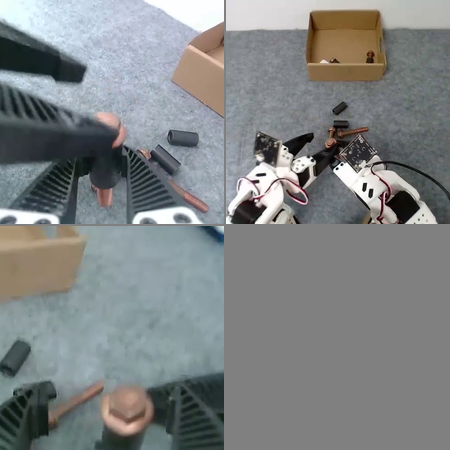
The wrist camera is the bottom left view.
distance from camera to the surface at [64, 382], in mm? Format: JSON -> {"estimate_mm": 313}
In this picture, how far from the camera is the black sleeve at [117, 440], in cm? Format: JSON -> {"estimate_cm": 14.1}
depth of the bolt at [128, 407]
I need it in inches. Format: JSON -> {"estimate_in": 5.2}
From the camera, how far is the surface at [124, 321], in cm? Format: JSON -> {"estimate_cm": 40.2}
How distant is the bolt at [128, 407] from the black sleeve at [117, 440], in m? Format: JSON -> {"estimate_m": 0.019}
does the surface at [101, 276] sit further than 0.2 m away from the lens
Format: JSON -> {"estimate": true}
